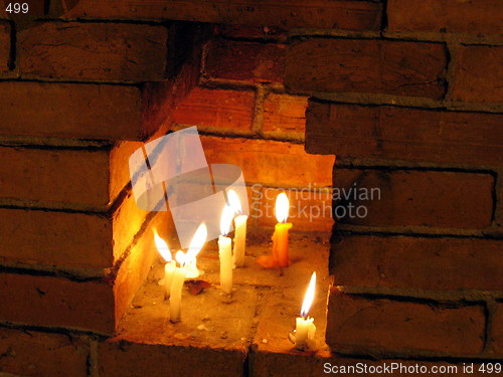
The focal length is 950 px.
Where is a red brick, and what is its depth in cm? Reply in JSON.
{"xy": [365, 66], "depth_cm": 121.8}
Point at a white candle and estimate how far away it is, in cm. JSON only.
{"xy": [225, 250], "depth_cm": 147.1}
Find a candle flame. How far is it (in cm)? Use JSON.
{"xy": [309, 297], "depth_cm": 138.0}
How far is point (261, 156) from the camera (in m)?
1.66
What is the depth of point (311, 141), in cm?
124.6
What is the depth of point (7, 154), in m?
1.29
